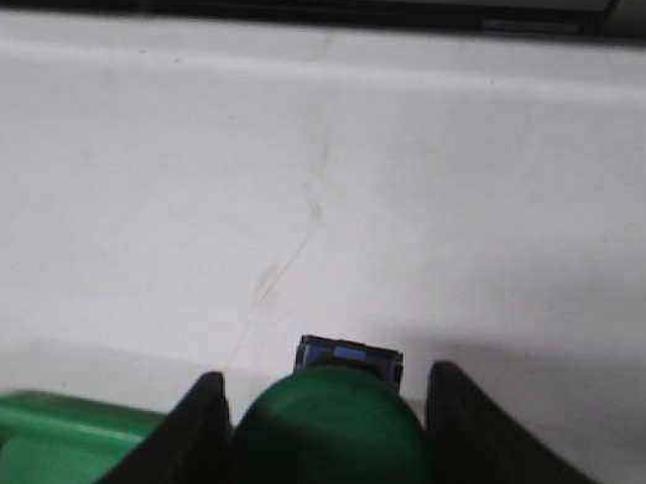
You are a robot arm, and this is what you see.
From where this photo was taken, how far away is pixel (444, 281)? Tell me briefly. Relative to the camera, pixel (444, 281) sits at a depth of 260 mm.
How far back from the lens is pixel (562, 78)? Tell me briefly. The distance between the lens and pixel (562, 78) is 261 mm.
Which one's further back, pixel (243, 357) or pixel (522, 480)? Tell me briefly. Between pixel (243, 357) and pixel (522, 480), the more distant from the lens is pixel (243, 357).
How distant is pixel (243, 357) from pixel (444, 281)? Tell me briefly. Measured in 3D, the distance from pixel (444, 281) to pixel (243, 357) is 94 mm.
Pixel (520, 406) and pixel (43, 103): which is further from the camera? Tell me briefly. Of the pair pixel (520, 406) and pixel (43, 103), the one farther out is pixel (43, 103).
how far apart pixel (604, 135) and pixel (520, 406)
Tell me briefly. Straight-line distance, pixel (604, 135) to pixel (520, 406): 117 mm.
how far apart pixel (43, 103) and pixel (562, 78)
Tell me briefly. Measured in 3D, the distance from pixel (43, 103) to pixel (562, 78) is 241 mm.
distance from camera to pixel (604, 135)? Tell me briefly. From the lens, pixel (604, 135) is about 256 mm away.
